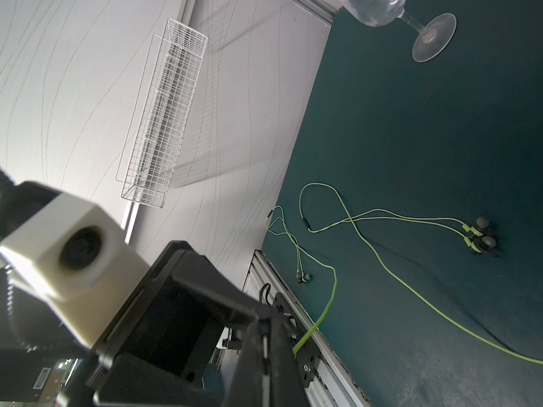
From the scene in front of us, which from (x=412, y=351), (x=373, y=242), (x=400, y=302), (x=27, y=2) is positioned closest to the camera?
(x=412, y=351)

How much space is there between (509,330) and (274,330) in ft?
0.931

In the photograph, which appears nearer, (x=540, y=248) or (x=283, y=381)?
(x=283, y=381)

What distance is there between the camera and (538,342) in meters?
0.230

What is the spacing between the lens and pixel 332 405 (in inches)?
15.83

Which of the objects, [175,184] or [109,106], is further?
[175,184]

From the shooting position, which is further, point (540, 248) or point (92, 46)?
point (92, 46)

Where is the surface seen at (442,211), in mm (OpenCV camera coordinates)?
(217, 9, 326)

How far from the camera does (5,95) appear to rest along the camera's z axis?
508 mm

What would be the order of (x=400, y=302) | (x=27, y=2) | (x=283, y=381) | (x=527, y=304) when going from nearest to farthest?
(x=283, y=381) < (x=527, y=304) < (x=400, y=302) < (x=27, y=2)

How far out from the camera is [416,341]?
316mm

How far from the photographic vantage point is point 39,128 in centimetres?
53.9

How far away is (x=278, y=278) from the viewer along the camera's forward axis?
64.0 cm

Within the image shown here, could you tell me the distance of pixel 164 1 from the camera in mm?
576

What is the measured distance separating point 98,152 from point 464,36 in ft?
2.442

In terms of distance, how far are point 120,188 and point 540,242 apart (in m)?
0.748

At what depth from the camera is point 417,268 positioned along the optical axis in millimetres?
336

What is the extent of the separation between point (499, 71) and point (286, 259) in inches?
19.10

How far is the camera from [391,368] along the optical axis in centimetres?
33.5

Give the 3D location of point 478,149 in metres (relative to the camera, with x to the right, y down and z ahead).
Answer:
(0.247, -0.061, 0.308)

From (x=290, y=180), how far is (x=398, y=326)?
0.443 metres

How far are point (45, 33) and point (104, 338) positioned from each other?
0.699 m

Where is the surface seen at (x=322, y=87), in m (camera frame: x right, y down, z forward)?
(0.139, -0.300, 0.685)
